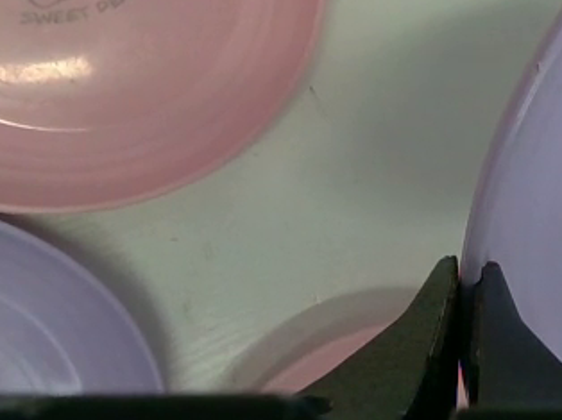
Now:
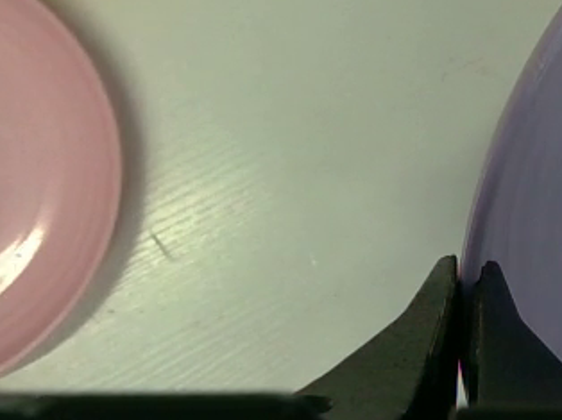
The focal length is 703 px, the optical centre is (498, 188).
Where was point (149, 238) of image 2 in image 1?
[308, 88]
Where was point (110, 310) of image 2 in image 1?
[262, 153]
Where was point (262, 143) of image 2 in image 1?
[430, 22]
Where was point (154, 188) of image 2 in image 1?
[326, 40]
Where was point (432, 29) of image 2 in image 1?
out of view
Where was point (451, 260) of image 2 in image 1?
on the gripper
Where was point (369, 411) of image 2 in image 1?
on the gripper
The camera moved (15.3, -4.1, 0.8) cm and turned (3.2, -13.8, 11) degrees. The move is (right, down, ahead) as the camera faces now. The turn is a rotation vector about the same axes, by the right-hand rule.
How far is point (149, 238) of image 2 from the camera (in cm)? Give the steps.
Match in image 1: (308, 88)
Lens distortion: small
With the camera's turn undone = (308, 88) rotated by (-3.2, 13.8, -11) degrees = (470, 151)
Disparity in x = 470 - 149 = 321 px
Pixels from centre = 470 - 498 = -28 px
Depth = (focal length · move right - pixels from centre · move ahead) / disparity = (703 · 15.3 - (-28) · 0.8) / 321 = (10755.9 - (-22.4)) / 321 = 10778.3 / 321 = 33.6 cm
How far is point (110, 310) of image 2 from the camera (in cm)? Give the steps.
Match in image 1: (262, 153)
Lens distortion: small
With the camera's turn undone = (262, 153) rotated by (-3.2, 13.8, -11) degrees = (440, 221)
Disparity in x = 440 - 110 = 330 px
Pixels from centre = 440 - 498 = -58 px
Depth = (focal length · move right - pixels from centre · move ahead) / disparity = (703 · 15.3 - (-58) · 0.8) / 330 = (10755.9 - (-46.4)) / 330 = 10802.3 / 330 = 32.7 cm
